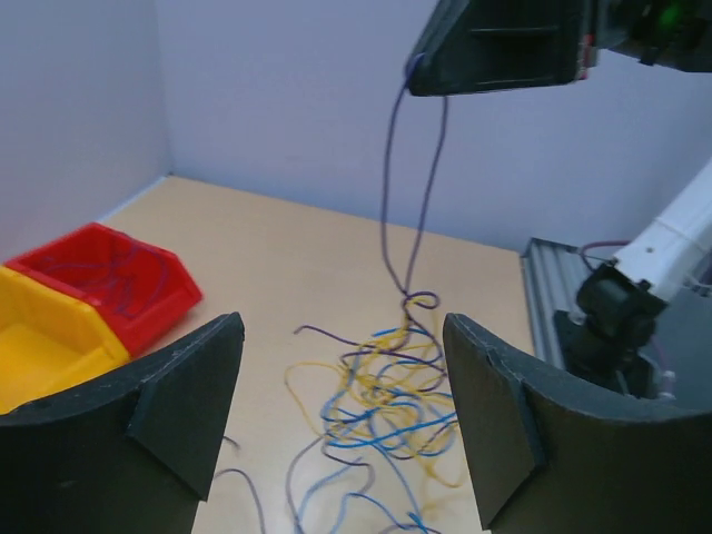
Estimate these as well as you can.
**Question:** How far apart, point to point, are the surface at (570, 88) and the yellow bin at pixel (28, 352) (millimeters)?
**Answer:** 819

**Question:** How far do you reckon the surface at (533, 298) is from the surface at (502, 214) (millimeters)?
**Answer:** 192

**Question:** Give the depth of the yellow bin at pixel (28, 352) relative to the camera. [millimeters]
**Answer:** 481

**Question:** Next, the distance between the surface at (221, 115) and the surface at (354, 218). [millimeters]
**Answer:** 317

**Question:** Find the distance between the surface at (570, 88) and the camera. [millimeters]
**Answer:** 675

